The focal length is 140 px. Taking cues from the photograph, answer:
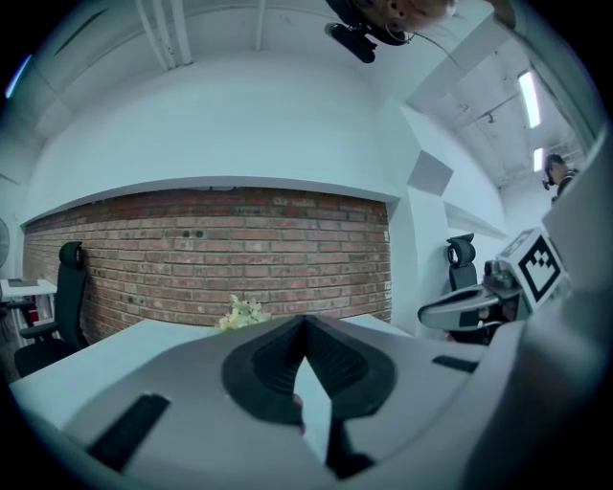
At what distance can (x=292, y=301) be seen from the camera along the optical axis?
25.94 inches

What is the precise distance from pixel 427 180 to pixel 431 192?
0.107 m

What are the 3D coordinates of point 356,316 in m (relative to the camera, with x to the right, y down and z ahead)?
(0.281, 0.398, 0.722)

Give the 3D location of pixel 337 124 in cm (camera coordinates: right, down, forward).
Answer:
(18.8, -70.6, 69.7)

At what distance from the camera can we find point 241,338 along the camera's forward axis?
5.9 cm

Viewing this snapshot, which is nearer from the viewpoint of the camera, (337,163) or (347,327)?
(347,327)

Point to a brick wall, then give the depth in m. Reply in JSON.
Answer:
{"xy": [211, 245], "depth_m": 0.605}

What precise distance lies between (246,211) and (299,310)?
1.779 ft

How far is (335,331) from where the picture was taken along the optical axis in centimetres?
6.8

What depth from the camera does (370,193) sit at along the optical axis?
714 mm

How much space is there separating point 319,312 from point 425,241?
69.7 centimetres

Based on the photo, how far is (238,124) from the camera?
1.832 feet

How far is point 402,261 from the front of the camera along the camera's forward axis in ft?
2.404

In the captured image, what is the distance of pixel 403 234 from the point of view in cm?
73.1

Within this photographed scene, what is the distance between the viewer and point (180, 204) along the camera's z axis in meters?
0.585

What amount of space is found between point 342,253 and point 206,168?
76.3cm

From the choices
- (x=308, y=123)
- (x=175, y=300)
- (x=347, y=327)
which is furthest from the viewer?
(x=308, y=123)

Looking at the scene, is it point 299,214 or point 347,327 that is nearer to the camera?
point 347,327
